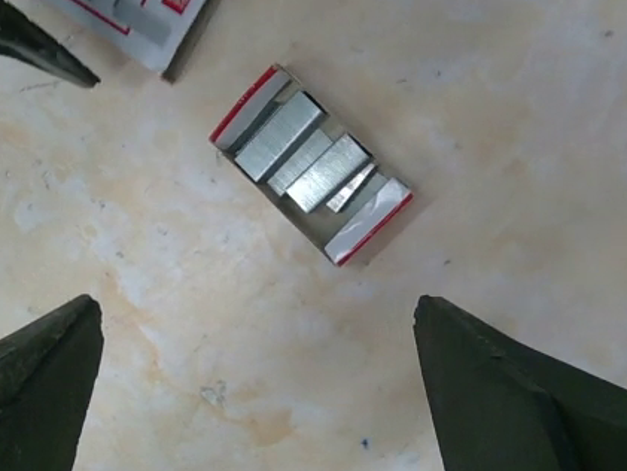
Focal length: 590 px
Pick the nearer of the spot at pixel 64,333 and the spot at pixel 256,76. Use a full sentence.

Looking at the spot at pixel 64,333 and the spot at pixel 256,76, what sits nearer the lens is the spot at pixel 64,333.

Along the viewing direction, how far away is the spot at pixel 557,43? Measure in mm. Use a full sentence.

The distance between the lens and the spot at pixel 557,43 is 197 mm.

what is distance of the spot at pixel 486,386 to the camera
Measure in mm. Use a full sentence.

The spot at pixel 486,386 lies at roughly 107 mm from the camera.

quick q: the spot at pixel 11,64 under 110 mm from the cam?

nope

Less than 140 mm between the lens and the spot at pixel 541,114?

nope

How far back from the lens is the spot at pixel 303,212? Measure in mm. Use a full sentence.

Along the camera's viewing axis, the spot at pixel 303,212 is 219 mm out.

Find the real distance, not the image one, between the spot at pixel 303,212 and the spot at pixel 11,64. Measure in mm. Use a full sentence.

The distance of the spot at pixel 303,212 from the spot at pixel 11,64 is about 139 mm.

